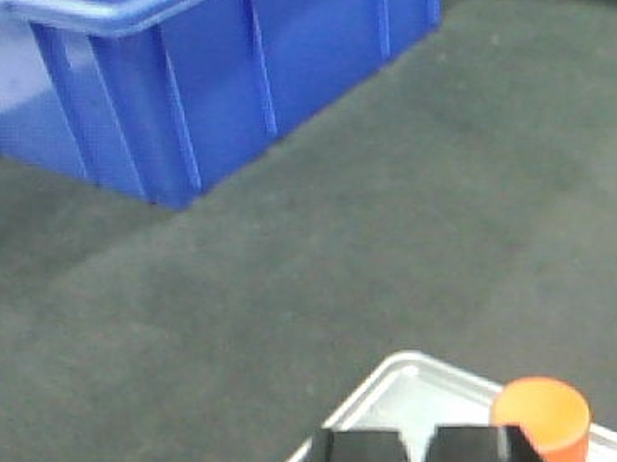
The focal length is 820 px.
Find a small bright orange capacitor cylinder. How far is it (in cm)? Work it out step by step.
Pixel: (550, 410)
Edge pixels: (510, 384), (586, 454)
Apparent size = √((586 - 510)² + (454 - 384)²) = 103 px
Physical size ≈ 4.7 cm
Distance = focal length · physical size / apparent size = 820 · 4.7 / 103 = 37.4 cm
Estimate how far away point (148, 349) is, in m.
0.556
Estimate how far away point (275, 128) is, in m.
0.756
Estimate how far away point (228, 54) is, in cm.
68.0
